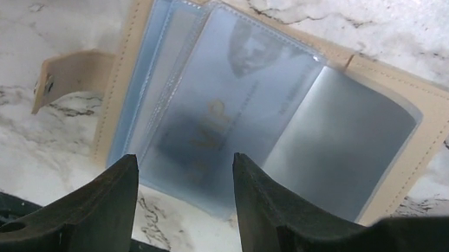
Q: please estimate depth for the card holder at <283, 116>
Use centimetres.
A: about 15.7 cm
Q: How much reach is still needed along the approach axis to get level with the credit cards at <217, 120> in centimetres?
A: about 2.2 cm
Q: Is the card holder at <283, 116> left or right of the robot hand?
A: right
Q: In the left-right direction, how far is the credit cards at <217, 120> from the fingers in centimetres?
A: 1.6 cm to the right
